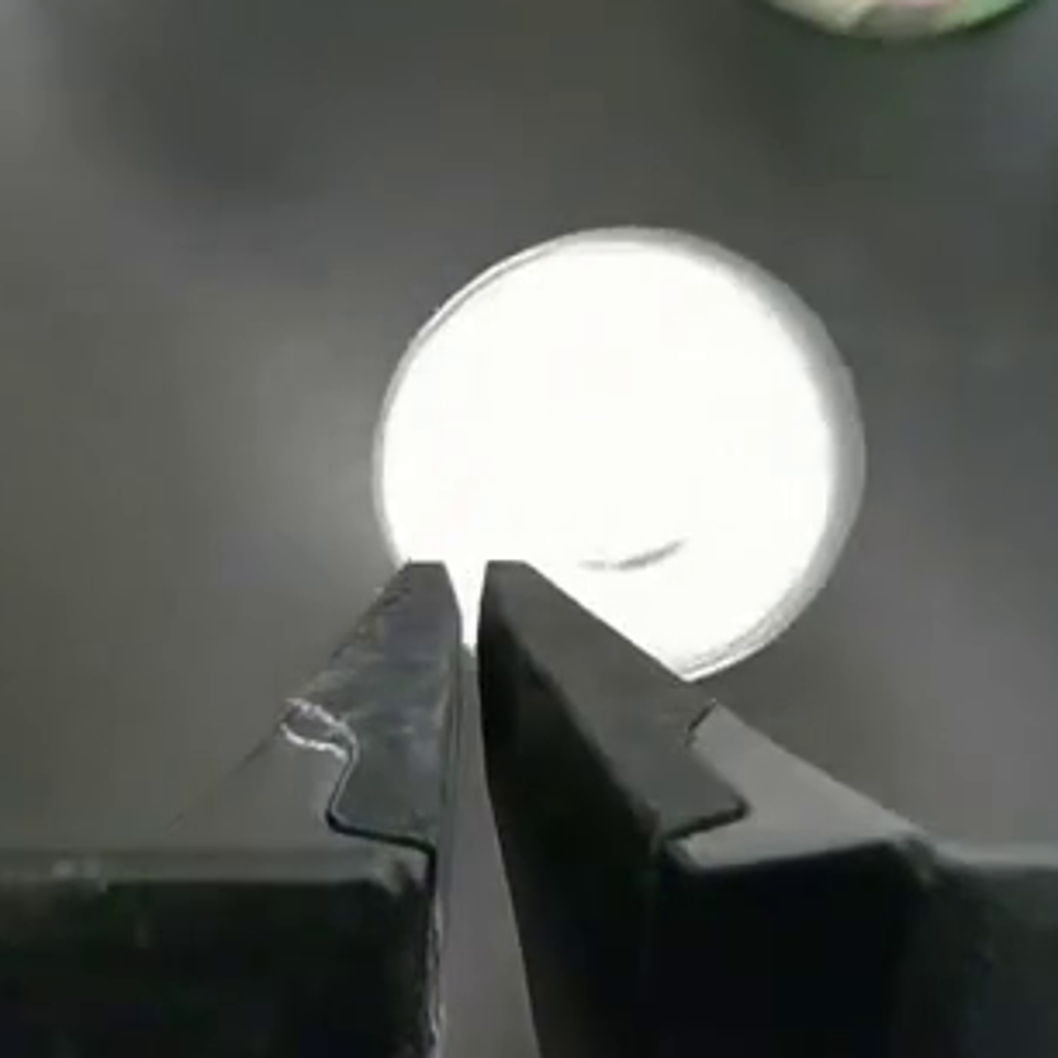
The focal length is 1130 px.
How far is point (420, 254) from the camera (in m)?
0.260
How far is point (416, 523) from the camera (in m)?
0.248
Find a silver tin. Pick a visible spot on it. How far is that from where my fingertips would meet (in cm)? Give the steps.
Where the fingertips would meet: at (491, 622), depth ≈ 10.9 cm
Silver tin: at (620, 492), depth ≈ 23.9 cm
Forward = object depth − fingertip depth = 23.9 − 10.9 = 13.0 cm
Right of the fingertips ≈ 4.0 cm
Down from the fingertips ≈ -0.5 cm
Distance = √(forward² + right² + down²) = √(13.0² + 4.0² + (-0.5)²) = 13.6 cm
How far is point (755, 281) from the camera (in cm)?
24.3
